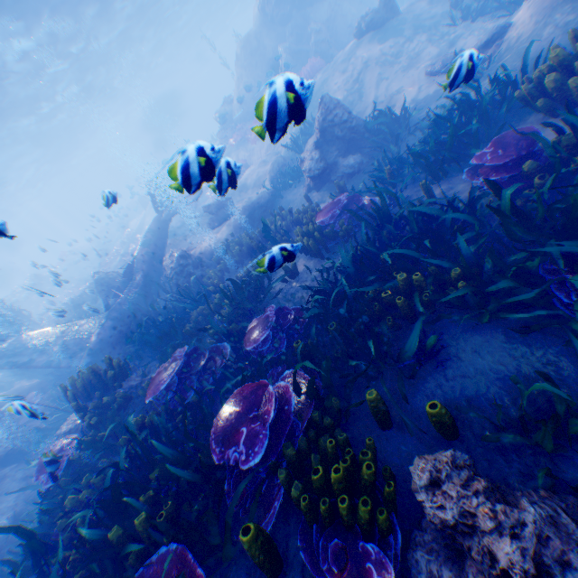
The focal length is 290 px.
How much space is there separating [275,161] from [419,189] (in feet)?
27.6

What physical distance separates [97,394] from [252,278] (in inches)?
178

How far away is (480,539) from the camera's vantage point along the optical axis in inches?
81.5

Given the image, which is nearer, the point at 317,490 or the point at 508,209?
the point at 317,490

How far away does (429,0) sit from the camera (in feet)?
44.5

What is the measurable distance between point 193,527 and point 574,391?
13.5 ft

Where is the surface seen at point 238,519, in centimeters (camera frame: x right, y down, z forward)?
(-56, 259, 325)

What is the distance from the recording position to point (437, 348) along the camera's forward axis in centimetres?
401

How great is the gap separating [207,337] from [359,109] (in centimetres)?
1083

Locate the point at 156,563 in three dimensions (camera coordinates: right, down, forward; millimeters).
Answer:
(-1318, 2730, 2879)

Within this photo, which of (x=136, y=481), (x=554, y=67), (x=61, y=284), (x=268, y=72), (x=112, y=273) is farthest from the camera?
(x=268, y=72)

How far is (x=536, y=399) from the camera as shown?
3.03 m

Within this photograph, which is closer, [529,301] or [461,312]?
[529,301]

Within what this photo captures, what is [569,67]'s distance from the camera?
4.42 metres

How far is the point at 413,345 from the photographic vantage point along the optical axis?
3.72m

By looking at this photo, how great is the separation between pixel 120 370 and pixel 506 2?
16.5 meters

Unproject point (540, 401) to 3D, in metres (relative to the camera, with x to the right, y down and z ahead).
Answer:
(2.61, 1.17, 3.00)

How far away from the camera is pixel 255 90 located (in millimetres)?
20641

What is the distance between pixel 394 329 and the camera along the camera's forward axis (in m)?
4.41

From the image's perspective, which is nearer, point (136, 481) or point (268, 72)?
point (136, 481)

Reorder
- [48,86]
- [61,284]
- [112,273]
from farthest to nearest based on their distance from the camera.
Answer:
1. [48,86]
2. [112,273]
3. [61,284]

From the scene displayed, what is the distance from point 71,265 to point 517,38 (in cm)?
4130

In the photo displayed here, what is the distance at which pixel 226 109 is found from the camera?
77.4 ft
